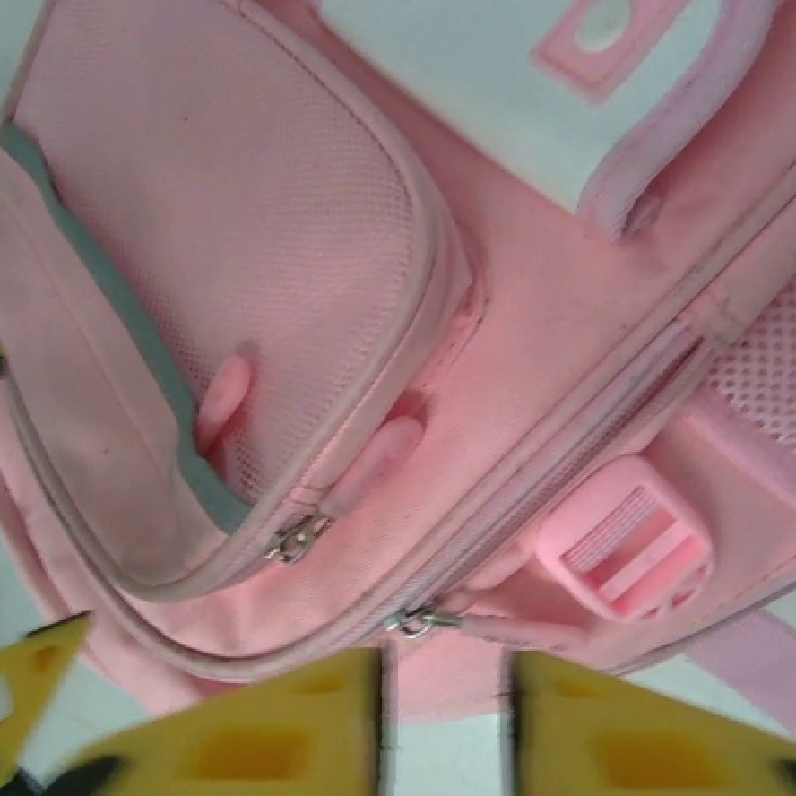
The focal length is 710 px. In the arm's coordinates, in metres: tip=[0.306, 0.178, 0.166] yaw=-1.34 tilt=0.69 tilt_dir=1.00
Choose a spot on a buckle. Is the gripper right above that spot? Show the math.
Buckle: at (624, 547)
Going straight down, the gripper lands at: (621, 579)
Error right in the picture ≈ 0.001 m
Error up in the picture ≈ 0.007 m
Picture right, in the arm's axes = (cos(yaw), sin(yaw)) = (cos(-1.34), sin(-1.34)) = (0.229, -0.973)
Picture up, in the arm's axes = (-sin(yaw), cos(yaw)) = (0.973, 0.229)
Move = error right * picture right + error up * picture up = 0.001 * (0.229, -0.973) + 0.007 * (0.973, 0.229) = (0.007, 0.001) m
Goal = tip + move = (0.306, 0.178) + (0.007, 0.001) = (0.313, 0.179) m
Distance to move = sqrt(0.007^2 + 0.001^2) = 0.007 m
Lined up (within 0.02 m)? 0.007 < 0.02, so yes
